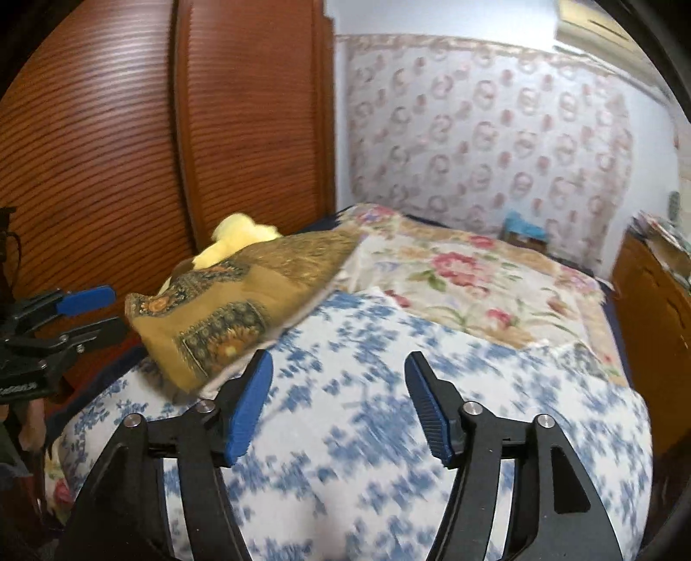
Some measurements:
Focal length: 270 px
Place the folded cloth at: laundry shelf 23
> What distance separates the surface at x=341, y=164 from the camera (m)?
about 2.13 m
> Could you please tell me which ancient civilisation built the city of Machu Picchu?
Machu Picchu was built by the Inca.
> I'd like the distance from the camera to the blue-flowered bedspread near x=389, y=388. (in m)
about 0.26 m
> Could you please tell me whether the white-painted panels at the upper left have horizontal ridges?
They do have horizontal ridges, but the panels are reddish-brown rather than white.
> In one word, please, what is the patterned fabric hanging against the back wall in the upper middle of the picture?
Curtain
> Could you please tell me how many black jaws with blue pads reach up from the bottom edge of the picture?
Two jaws.
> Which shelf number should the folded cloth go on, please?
Shelf 23.
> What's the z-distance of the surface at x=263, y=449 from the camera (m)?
about 0.21 m
